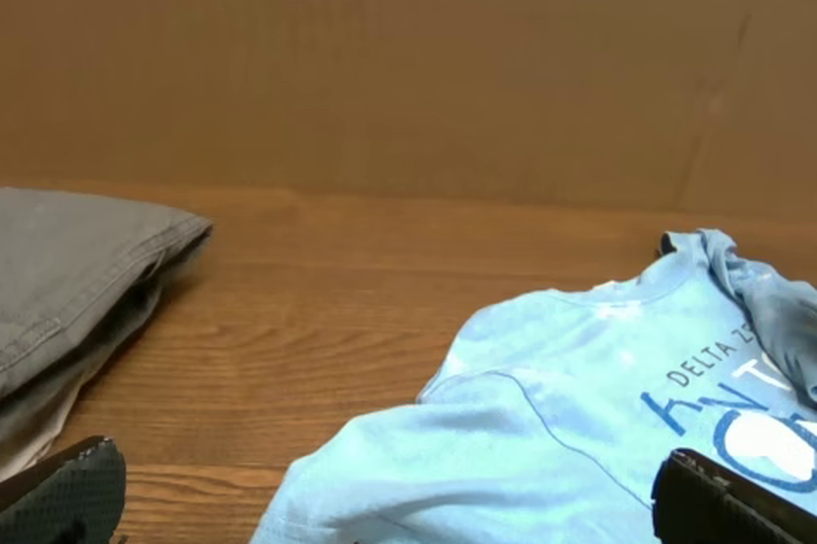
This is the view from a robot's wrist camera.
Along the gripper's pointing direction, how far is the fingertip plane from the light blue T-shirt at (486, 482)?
around 138 mm
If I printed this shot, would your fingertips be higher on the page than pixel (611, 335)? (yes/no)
no
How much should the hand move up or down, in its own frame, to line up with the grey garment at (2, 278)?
64 mm down
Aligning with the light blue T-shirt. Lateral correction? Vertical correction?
46 mm to the right, 149 mm down
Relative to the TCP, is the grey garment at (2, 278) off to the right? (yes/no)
no
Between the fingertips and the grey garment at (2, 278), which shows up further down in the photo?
the fingertips
